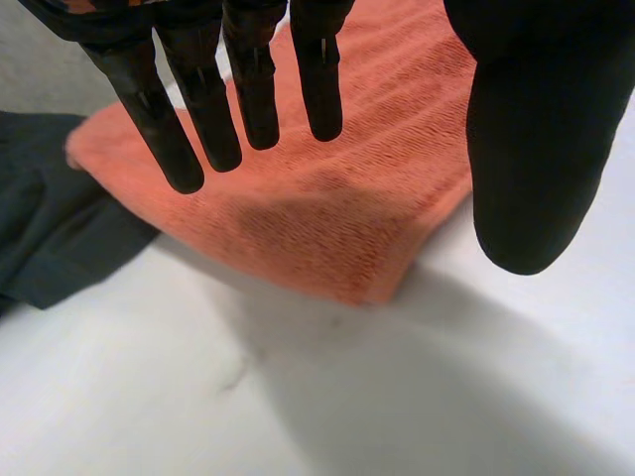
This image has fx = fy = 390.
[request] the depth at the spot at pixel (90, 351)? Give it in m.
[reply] 0.248 m.
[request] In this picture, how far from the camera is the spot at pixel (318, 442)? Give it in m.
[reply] 0.143 m.
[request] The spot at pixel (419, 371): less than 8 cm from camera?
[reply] No.
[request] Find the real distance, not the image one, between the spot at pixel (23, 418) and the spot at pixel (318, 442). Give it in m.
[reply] 0.207 m.
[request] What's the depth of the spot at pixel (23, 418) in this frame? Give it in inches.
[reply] 9.3 in.
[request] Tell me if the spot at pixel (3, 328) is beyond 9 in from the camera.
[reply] Yes.
